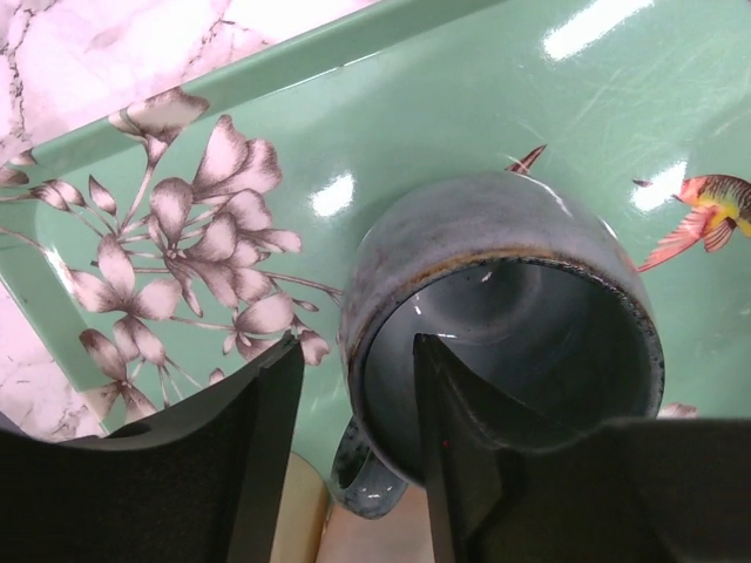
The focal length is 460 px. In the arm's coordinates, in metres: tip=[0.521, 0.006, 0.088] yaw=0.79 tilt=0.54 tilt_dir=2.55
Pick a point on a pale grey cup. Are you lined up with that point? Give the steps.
Pale grey cup: pixel (554, 340)
Where the gripper would land: (357, 344)
Error right in the image ≈ 0.071 m
Error up in the image ≈ -0.011 m
Image right, in the arm's axes = (cos(yaw), sin(yaw)) = (cos(0.79), sin(0.79)) = (0.704, 0.710)
Image up, in the arm's axes = (-sin(yaw), cos(yaw)) = (-0.710, 0.704)
Move = error right · image right + error up · image up = 0.071 · (0.704, 0.710) + (-0.011) · (-0.710, 0.704) = (0.058, 0.043) m
Target = tip + move = (0.521, 0.006) + (0.058, 0.043) = (0.579, 0.049) m
Distance to move = √(0.058² + 0.043²) = 0.072 m
Lined up (within 0.02 m)? 0.072 ≥ 0.02, so no
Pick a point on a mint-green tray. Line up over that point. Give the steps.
Mint-green tray: pixel (407, 94)
Where the gripper would land: (357, 344)
Error right in the image ≈ 0.012 m
Error up in the image ≈ 0.078 m
Image right, in the arm's axes = (cos(yaw), sin(yaw)) = (cos(0.79), sin(0.79)) = (0.704, 0.710)
Image up, in the arm's axes = (-sin(yaw), cos(yaw)) = (-0.710, 0.704)
Move = error right · image right + error up · image up = 0.012 · (0.704, 0.710) + 0.078 · (-0.710, 0.704) = (-0.047, 0.063) m
Target = tip + move = (0.521, 0.006) + (-0.047, 0.063) = (0.474, 0.069) m
Distance to move = √((-0.047)² + 0.063²) = 0.079 m
Lined up before moving (within 0.02 m)? 0.079 ≥ 0.02, so no
